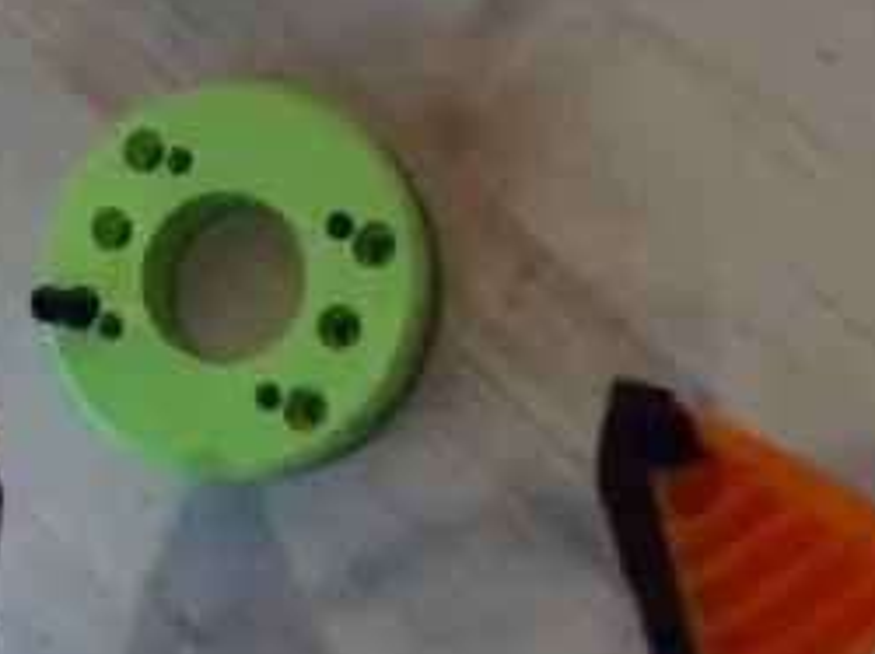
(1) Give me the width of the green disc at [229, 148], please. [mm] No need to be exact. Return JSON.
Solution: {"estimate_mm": 92}
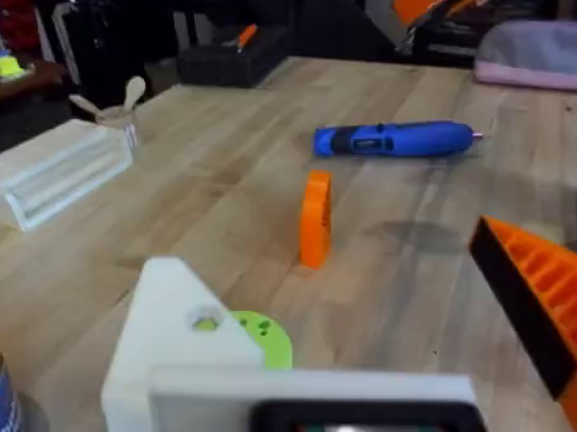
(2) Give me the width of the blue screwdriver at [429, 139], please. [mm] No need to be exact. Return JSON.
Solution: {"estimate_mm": 42}
